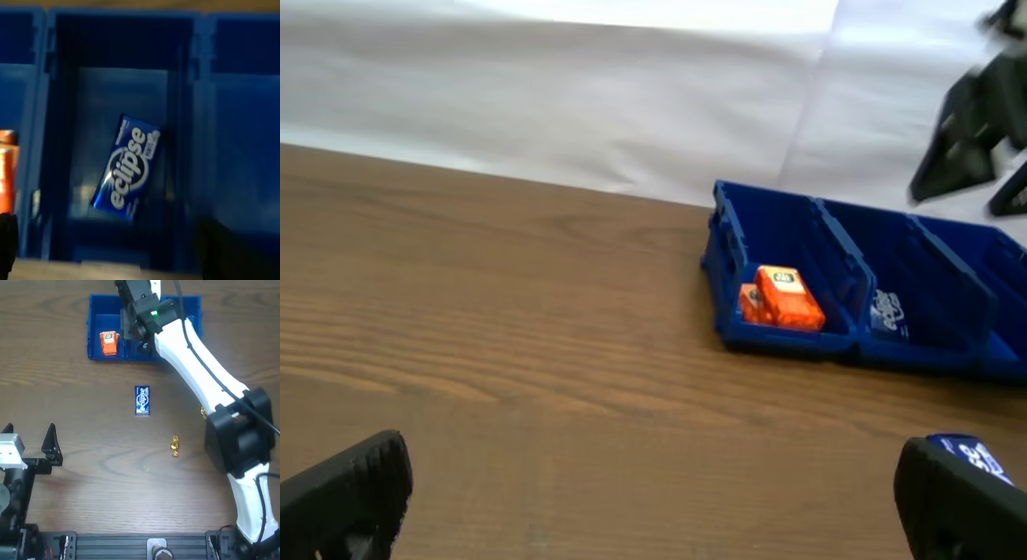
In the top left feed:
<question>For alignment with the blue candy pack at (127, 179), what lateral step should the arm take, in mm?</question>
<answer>right 12 mm</answer>
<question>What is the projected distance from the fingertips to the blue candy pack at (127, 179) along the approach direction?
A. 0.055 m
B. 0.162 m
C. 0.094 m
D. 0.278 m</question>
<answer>C</answer>
